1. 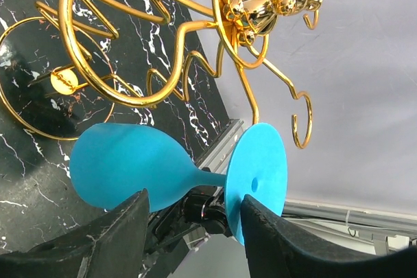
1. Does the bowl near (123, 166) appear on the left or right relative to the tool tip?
left
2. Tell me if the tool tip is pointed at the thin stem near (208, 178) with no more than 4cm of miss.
yes
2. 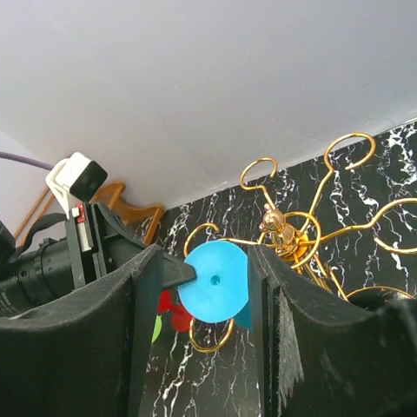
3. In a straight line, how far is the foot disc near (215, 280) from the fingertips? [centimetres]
18.0cm
